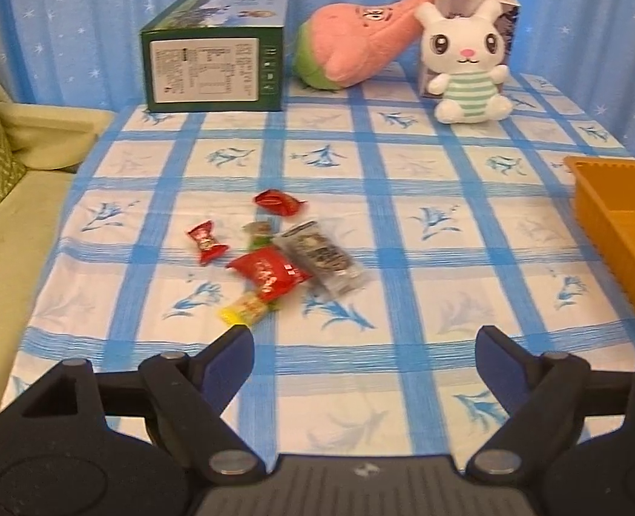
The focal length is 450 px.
the white rabbit plush @ (466,62) distance from lens (centimeters): 56.5
the spot at pixel (517,208) vs the spot at pixel (339,83) farther: spot at pixel (339,83)
measured depth of the pink plush @ (357,43) (centimeters): 61.7
the white rabbit plush @ (466,62) to the green box @ (215,52) straight line (centimeters): 35.0
measured depth of the green box @ (215,52) (centimeters): 56.1
camera-to-spot at pixel (136,271) distance (centimeters): 40.1
